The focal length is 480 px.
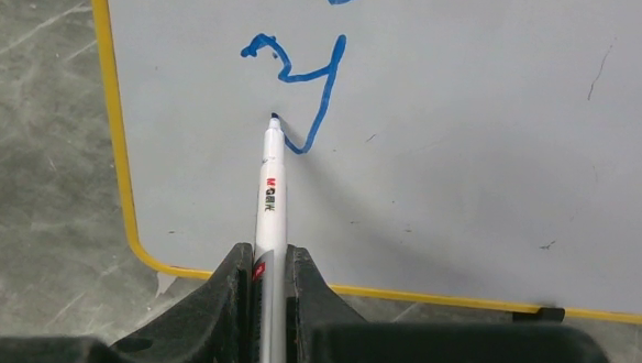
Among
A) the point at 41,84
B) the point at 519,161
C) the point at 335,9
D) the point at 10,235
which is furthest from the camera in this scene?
the point at 41,84

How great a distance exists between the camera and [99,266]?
0.907 ft

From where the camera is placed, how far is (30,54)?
0.302 meters

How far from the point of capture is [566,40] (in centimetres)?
18.1

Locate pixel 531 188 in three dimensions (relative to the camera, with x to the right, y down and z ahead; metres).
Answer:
(0.095, 0.003, 0.222)

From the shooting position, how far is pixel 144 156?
0.211 meters

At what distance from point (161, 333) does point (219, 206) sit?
0.488 ft

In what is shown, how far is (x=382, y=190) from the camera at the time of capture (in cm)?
22.2

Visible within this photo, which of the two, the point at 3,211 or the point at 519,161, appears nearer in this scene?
the point at 519,161

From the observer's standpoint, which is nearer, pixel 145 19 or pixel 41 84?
pixel 145 19

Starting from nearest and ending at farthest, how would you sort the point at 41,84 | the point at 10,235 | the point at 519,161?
1. the point at 519,161
2. the point at 10,235
3. the point at 41,84

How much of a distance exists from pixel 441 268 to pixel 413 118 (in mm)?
92

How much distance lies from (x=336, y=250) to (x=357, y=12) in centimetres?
11.9

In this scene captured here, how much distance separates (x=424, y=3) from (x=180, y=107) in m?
0.103

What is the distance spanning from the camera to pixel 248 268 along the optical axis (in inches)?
5.04

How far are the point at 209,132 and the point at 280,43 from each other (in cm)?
5.1

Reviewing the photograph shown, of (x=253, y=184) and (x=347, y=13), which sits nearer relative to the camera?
(x=347, y=13)

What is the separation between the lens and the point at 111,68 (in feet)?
0.612

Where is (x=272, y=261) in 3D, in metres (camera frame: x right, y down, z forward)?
(-0.014, 0.023, 0.137)

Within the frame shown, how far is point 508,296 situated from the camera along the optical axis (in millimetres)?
265

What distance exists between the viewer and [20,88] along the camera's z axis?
296mm

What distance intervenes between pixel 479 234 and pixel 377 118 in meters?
0.085

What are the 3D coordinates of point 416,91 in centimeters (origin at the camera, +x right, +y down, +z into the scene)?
(3.7, -3.5, 19.3)
